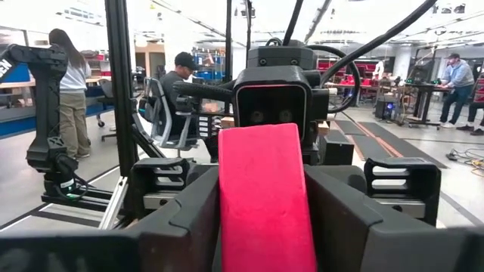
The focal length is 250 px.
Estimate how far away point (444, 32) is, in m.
4.80
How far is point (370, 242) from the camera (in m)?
0.06
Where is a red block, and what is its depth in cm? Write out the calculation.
Position in the image: (268, 245)
Opposite edges: (220, 200), (306, 197)
Apparent size = √((306 - 220)² + (200 - 197)²) = 86 px
Actual size ≈ 3.0 cm
Depth = focal length · actual size / apparent size = 250 · 3.0 / 86 = 8.7 cm
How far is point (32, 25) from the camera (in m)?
4.11
